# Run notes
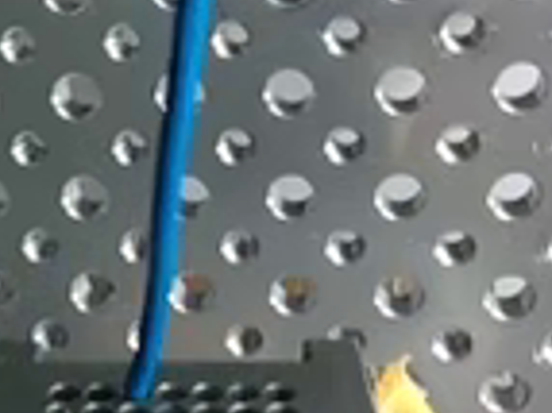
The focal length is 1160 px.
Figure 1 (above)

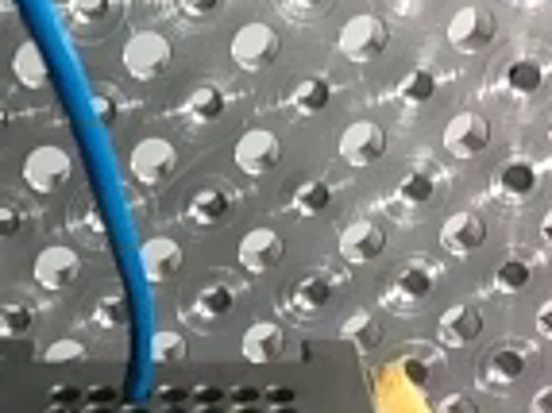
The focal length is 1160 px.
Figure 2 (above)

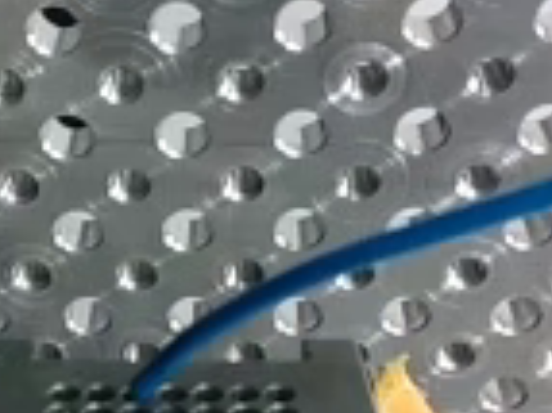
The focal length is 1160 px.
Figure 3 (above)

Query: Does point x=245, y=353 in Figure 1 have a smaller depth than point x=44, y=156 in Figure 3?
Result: no
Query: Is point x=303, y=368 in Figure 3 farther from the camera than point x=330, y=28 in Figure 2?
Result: no
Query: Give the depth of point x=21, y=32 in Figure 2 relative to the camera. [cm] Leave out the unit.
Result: 20.7
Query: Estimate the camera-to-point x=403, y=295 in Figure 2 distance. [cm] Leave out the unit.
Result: 23.8
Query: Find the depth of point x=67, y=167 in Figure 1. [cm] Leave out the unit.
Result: 22.1
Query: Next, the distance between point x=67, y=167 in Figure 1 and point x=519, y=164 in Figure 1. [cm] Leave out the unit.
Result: 8.3
